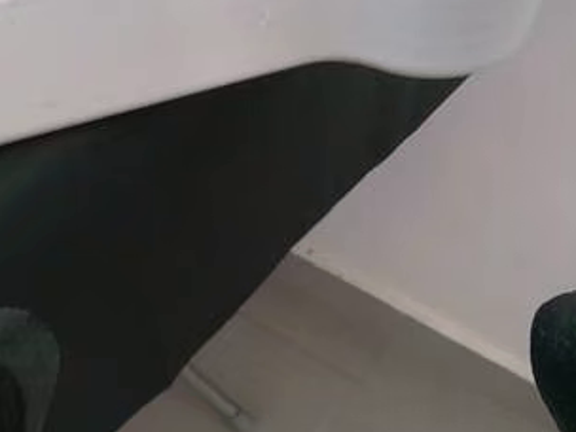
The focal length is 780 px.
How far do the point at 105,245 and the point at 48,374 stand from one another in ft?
0.41

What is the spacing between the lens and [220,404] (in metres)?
0.89

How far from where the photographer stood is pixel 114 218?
21.4 centimetres

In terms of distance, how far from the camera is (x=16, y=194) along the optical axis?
0.19m

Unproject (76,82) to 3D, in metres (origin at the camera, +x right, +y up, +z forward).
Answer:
(-0.054, 0.034, 0.195)

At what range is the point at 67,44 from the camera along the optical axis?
18.9 cm

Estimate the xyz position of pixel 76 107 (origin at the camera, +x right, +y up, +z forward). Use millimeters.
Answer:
(-55, 28, 198)

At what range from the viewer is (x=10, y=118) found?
193 mm

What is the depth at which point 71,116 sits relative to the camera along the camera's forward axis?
0.651ft

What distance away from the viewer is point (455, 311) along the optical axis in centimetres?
91.6

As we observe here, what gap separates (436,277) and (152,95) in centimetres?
73.5

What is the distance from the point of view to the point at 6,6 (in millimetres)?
182

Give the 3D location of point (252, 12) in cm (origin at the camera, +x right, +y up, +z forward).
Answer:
(-0.9, 5.3, 20.2)

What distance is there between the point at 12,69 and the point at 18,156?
25 mm

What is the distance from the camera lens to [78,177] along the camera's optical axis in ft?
0.66
